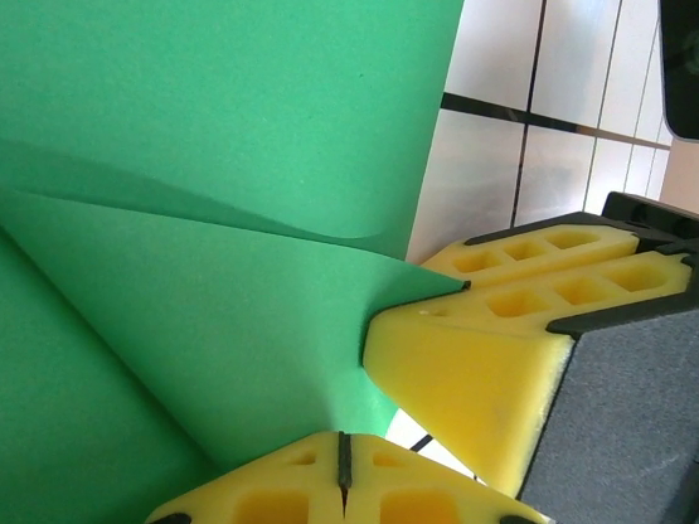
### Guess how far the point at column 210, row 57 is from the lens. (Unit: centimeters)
That's 6.9 cm.

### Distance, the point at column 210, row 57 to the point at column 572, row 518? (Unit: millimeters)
I get 105 mm.

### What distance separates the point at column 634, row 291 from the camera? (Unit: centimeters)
I'd say 10.4 cm.

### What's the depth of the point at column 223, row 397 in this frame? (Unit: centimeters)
Roughly 7.5 cm from the viewpoint.

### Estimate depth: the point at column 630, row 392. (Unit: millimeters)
Depth: 89 mm.

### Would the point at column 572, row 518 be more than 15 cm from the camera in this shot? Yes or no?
no

